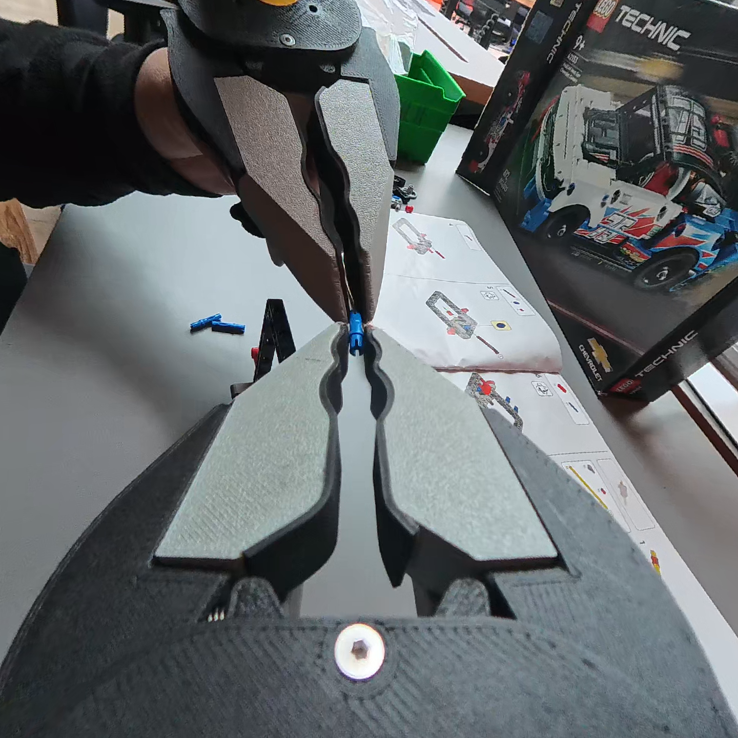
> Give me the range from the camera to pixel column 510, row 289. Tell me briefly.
The depth is 452 millimetres.
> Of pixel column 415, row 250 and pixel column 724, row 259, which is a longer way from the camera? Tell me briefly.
Pixel column 415, row 250 is farther.
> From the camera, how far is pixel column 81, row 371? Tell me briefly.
I'd say 251 millimetres.
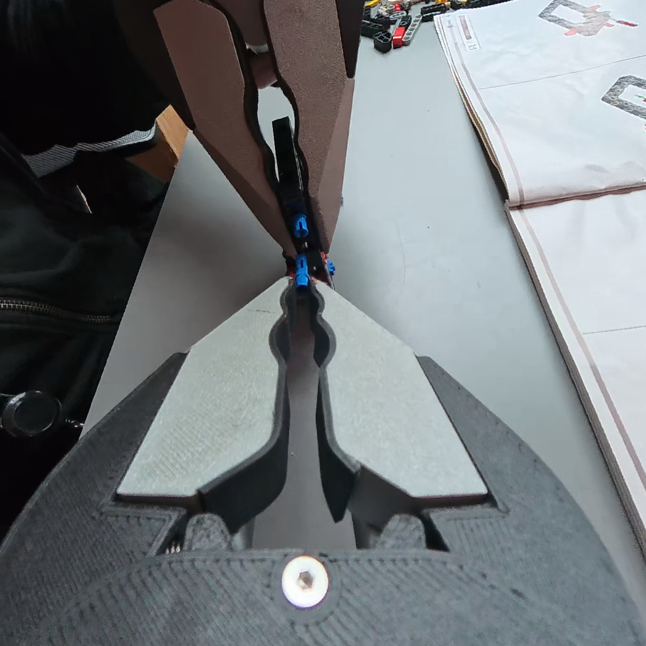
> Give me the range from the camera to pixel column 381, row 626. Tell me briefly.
The depth is 47 millimetres.
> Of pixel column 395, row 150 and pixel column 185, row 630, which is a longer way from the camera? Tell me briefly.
Pixel column 395, row 150 is farther.
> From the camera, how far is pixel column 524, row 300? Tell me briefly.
I'd say 196 millimetres.
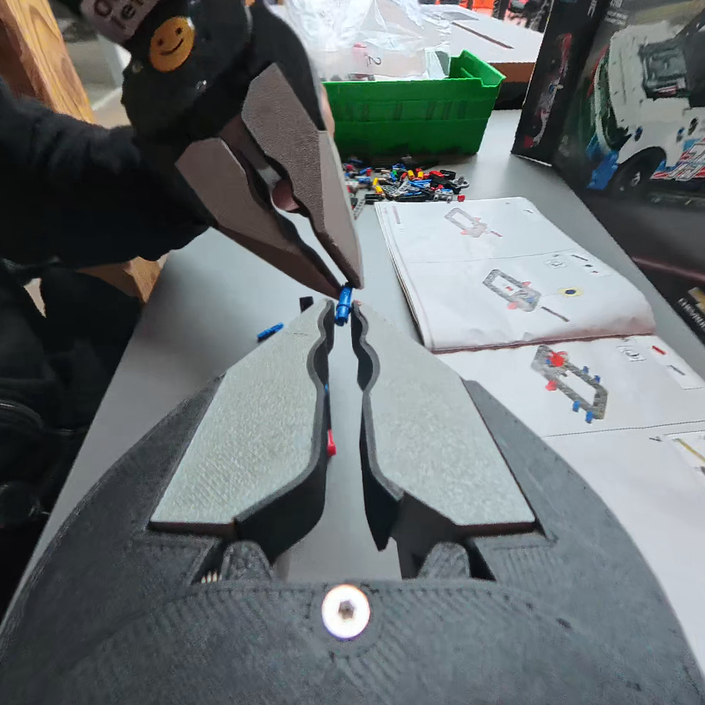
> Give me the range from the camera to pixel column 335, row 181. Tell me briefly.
The depth is 156 millimetres.
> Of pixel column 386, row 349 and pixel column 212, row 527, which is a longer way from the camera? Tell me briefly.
Pixel column 386, row 349 is farther.
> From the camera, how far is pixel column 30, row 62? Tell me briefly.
I'd say 704 millimetres.
